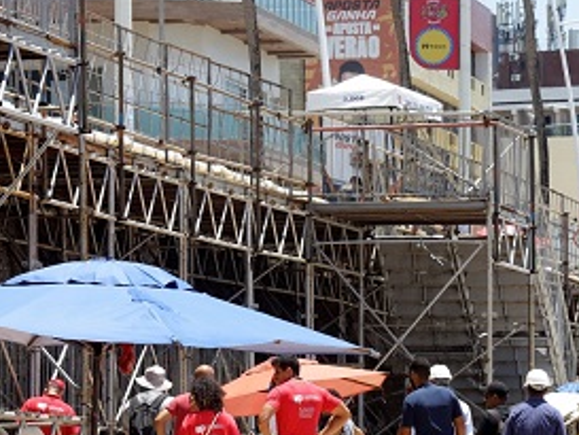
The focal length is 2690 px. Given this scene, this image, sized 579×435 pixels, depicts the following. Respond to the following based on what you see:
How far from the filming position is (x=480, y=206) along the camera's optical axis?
102 ft

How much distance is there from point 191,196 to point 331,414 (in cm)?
808

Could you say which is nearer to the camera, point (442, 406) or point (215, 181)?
point (442, 406)

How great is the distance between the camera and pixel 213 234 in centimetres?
2936

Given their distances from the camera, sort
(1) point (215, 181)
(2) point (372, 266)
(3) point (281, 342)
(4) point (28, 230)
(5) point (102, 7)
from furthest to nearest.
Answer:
(5) point (102, 7), (2) point (372, 266), (1) point (215, 181), (4) point (28, 230), (3) point (281, 342)

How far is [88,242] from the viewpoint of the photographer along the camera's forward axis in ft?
80.3

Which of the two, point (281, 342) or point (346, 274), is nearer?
point (281, 342)

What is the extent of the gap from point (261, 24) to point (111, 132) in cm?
3555

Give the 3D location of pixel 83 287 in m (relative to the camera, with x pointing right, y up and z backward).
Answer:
(-1.27, -0.43, -16.68)

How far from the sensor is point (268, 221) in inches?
1216

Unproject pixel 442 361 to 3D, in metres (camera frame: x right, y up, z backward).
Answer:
(2.00, -1.89, -35.32)

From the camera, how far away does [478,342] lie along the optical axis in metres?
34.6

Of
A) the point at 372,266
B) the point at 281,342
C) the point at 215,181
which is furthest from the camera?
the point at 372,266

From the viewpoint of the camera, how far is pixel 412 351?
117 ft

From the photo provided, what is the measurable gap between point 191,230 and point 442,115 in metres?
4.02

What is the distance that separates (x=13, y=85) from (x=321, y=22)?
28.1 metres

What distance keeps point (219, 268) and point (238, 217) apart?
113cm

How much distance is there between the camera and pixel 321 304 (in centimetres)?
3494

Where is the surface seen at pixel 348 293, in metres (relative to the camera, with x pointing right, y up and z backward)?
(0.77, -0.98, -34.72)

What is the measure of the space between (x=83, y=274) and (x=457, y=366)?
19.3m

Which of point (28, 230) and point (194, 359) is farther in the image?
point (194, 359)

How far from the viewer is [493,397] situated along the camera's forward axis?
72.4 ft

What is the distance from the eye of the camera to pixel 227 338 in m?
16.7
